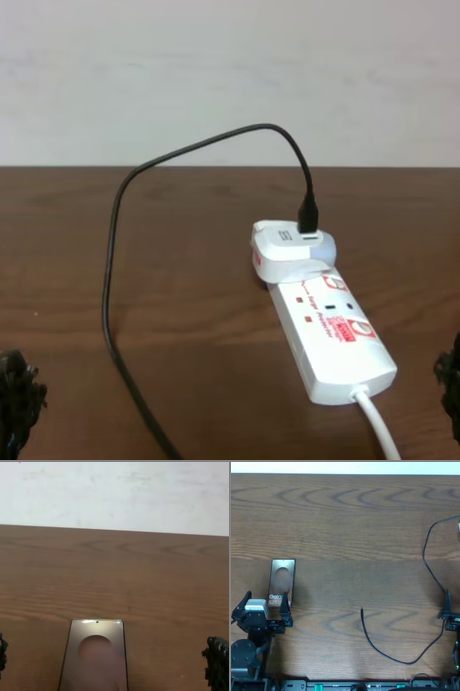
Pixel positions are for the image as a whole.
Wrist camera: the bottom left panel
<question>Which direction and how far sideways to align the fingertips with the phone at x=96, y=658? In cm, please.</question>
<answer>1.6 left</answer>
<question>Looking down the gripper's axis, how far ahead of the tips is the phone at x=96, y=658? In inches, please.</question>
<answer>4.9</answer>
